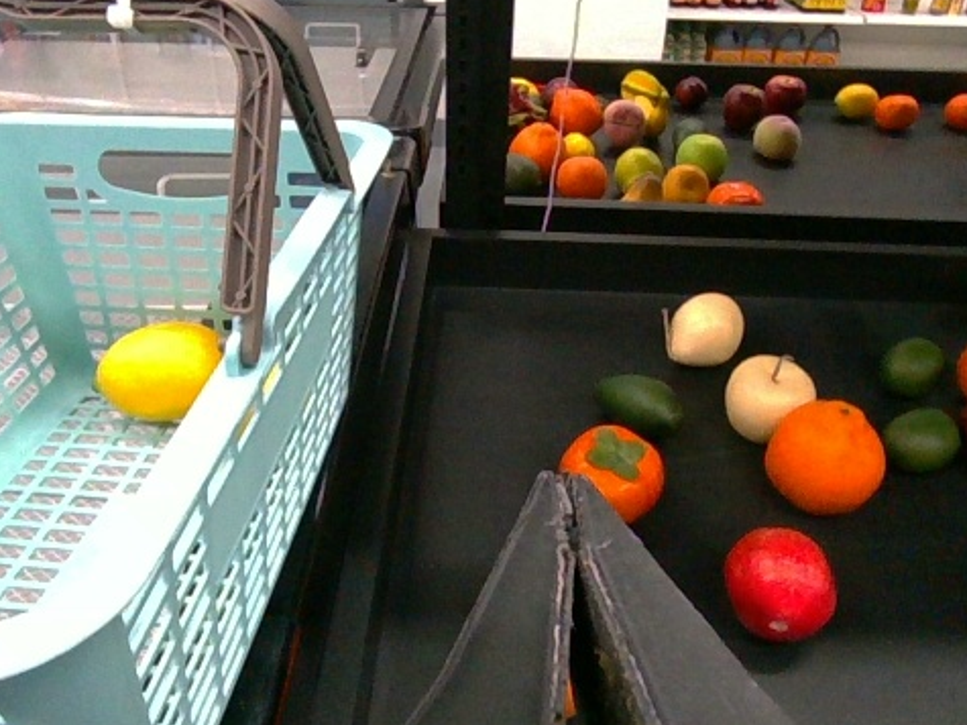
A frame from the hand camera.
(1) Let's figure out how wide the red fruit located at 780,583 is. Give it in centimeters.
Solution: 7.4 cm
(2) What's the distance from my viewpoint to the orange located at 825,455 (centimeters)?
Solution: 67.2 cm
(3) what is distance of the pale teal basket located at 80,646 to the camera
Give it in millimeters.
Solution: 181 mm
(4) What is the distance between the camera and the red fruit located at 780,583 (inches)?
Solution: 22.2 in
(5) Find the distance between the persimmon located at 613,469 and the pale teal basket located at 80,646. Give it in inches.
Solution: 20.3 in
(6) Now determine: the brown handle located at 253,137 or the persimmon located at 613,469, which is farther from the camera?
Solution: The persimmon
